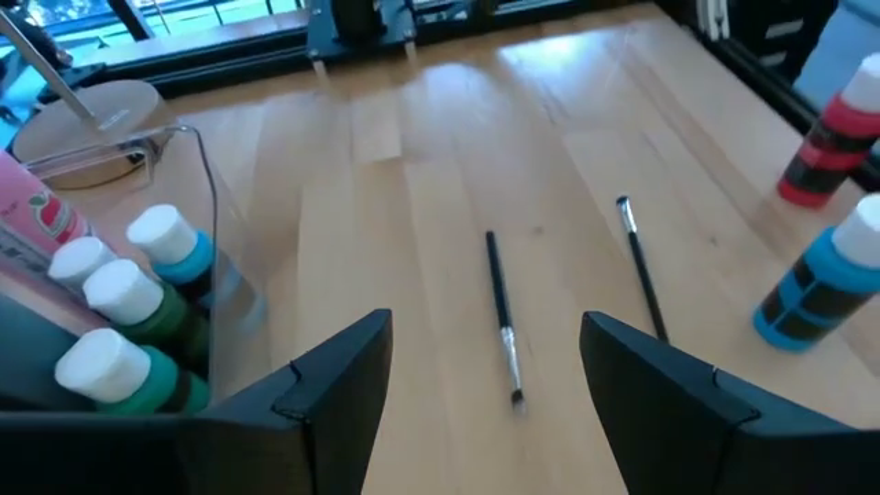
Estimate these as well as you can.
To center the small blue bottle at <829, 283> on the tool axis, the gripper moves 17 cm right and 3 cm down.
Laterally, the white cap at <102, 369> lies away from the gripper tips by 16 cm left.
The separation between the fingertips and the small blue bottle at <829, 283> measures 20 cm.
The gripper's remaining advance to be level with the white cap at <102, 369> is 6 cm.
